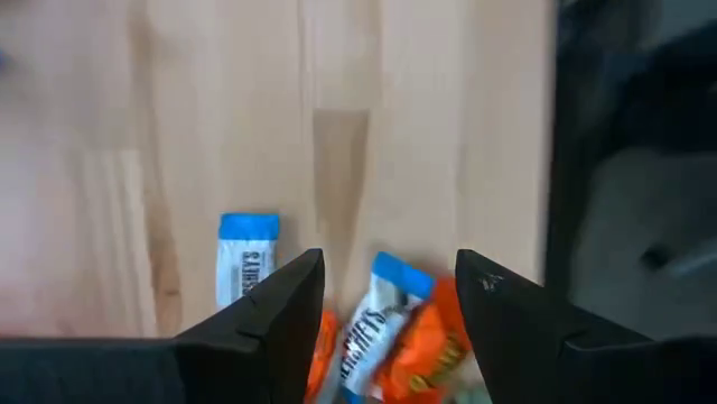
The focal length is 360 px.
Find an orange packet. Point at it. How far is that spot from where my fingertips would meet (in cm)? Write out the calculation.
Where the fingertips would meet: at (394, 268), depth ≈ 11.0 cm
Orange packet: at (431, 349), depth ≈ 19.3 cm
Forward = object depth − fingertip depth = 19.3 − 11.0 = 8.3 cm
Right of the fingertips ≈ 2.8 cm
Down from the fingertips ≈ 5.8 cm
Distance = √(forward² + right² + down²) = √(8.3² + 2.8² + 5.8²) = 10.5 cm
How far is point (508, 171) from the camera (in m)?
0.209
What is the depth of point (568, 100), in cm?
20.4
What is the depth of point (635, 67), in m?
0.199
